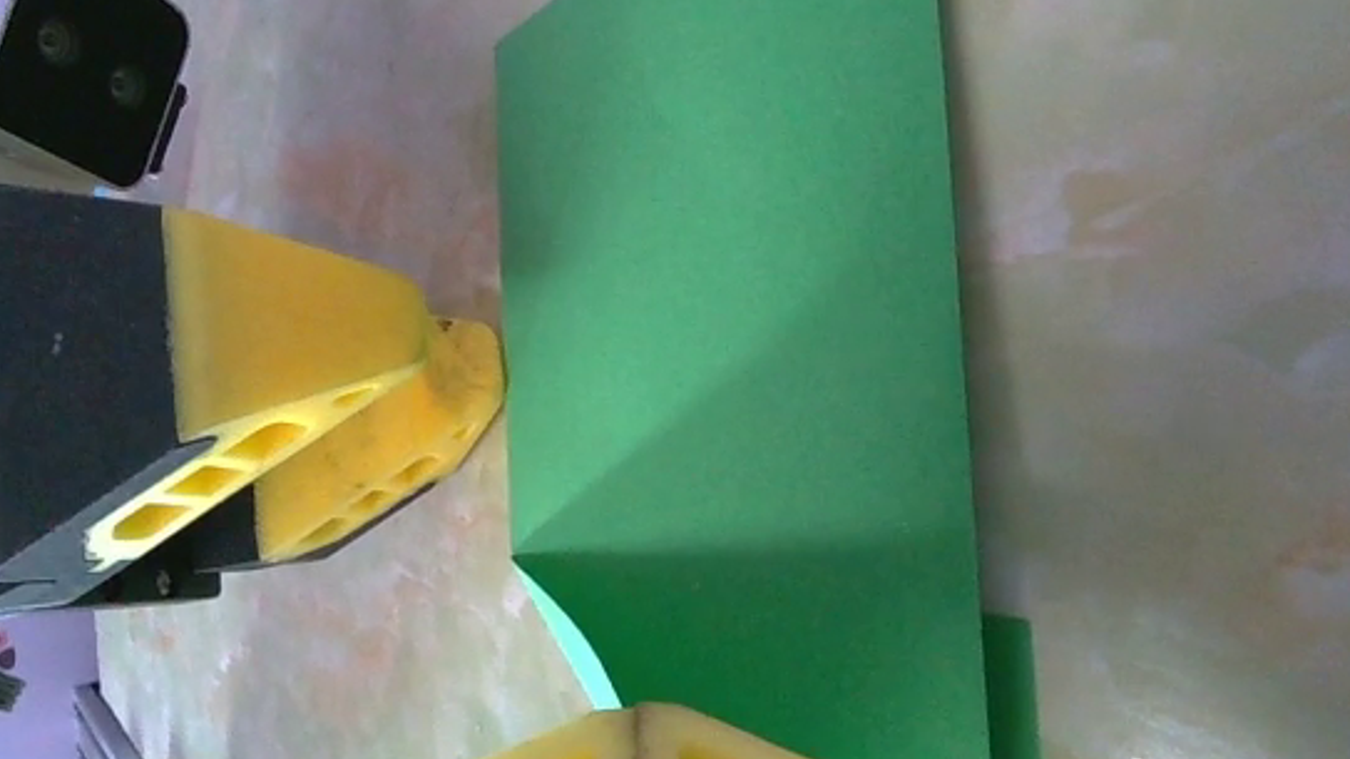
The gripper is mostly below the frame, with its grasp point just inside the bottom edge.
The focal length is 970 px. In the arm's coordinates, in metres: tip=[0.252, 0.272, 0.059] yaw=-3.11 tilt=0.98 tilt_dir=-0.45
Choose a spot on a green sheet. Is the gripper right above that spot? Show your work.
Green sheet: pixel (729, 297)
Spot straight below the gripper: (913, 658)
Offset right in the image: about -0.030 m
Offset up in the image: about 0.045 m
Image right, in the arm's axes = (cos(yaw), sin(yaw)) = (cos(-3.11), sin(-3.11)) = (-1.000, -0.032)
Image up, in the arm's axes = (-sin(yaw), cos(yaw)) = (0.032, -1.000)
Move = offset right * image right + offset up * image up = -0.030 * (-1.000, -0.032) + 0.045 * (0.032, -1.000) = (0.031, -0.044) m
New position = tip + move = (0.252, 0.272) + (0.031, -0.044) = (0.283, 0.228) m
Length of the move = sqrt(0.031^2 + (-0.044)^2) = 0.054 m
Lined up (within 0.02 m)? 0.054 >= 0.02, so no
